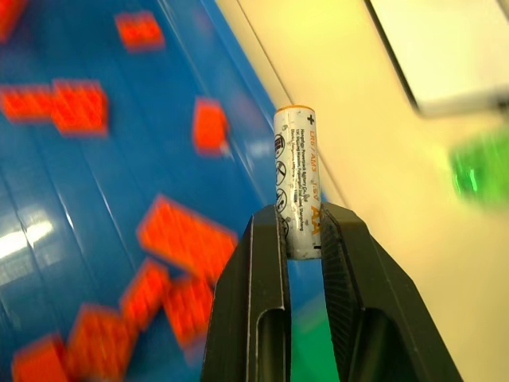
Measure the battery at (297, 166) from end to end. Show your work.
Actual size ≈ 4.9 cm
Edges: (295, 105), (300, 258)
Size in the image = √((300 - 295)² + (258 - 105)²) = 153 px
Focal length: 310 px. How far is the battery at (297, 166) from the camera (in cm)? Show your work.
Depth = focal length · actual size / size in the image = 310 · 4.9 / 153 = 9.9 cm
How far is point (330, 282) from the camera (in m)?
0.077
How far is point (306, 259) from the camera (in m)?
0.090
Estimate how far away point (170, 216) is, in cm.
21.1
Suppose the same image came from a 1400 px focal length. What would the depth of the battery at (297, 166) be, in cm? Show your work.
Depth = focal length · actual size / size in the image = 1400 · 4.9 / 153 = 44.8 cm
